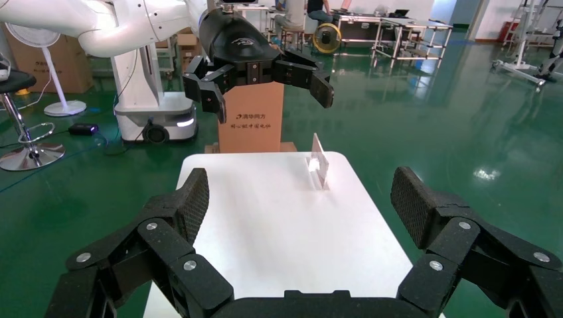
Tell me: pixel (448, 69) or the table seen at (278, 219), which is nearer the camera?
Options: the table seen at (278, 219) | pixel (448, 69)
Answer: the table seen at (278, 219)
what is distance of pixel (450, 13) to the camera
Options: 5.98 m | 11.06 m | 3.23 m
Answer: 5.98 m
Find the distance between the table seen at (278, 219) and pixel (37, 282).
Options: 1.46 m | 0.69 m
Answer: 1.46 m
